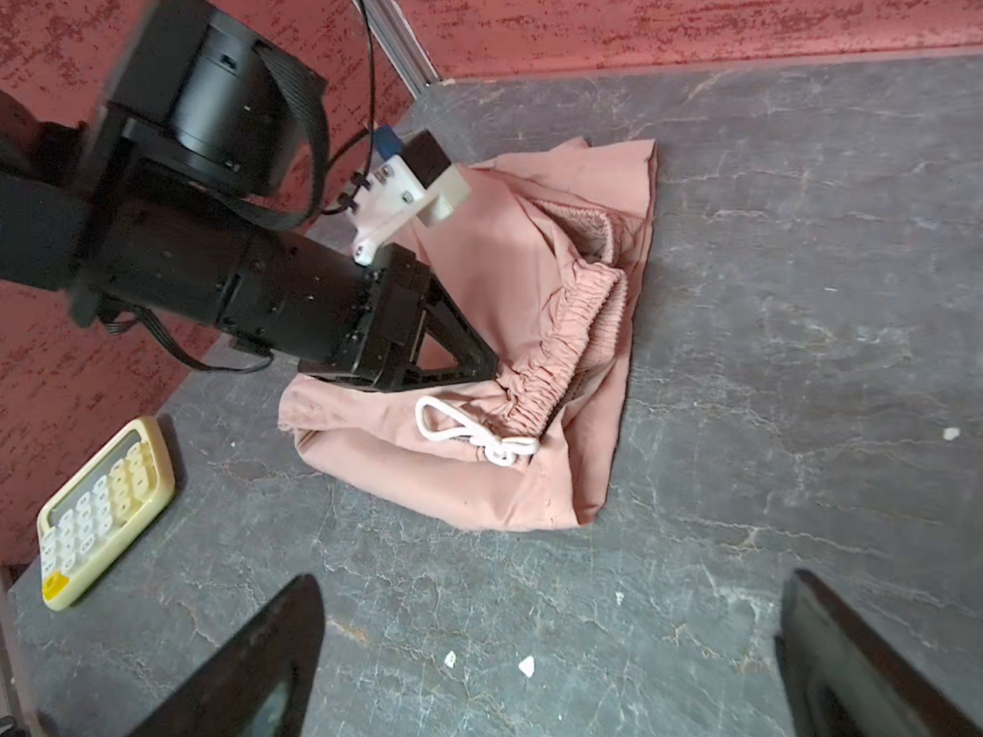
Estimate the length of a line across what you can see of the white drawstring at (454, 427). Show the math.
True span: about 8.1 cm
Endpoints: (413, 411), (526, 457)
Apparent span = sqrt((526 - 413)^2 + (457 - 411)^2) = 122 px
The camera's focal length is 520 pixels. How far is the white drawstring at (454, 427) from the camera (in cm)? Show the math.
Distance = focal length * true span / apparent span = 520 * 8.1 / 122 = 34.5 cm
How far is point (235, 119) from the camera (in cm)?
21.6
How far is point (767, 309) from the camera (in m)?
0.335
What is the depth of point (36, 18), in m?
0.482
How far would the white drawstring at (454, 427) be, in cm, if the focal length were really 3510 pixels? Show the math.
Distance = focal length * true span / apparent span = 3510 * 8.1 / 122 = 233.0 cm
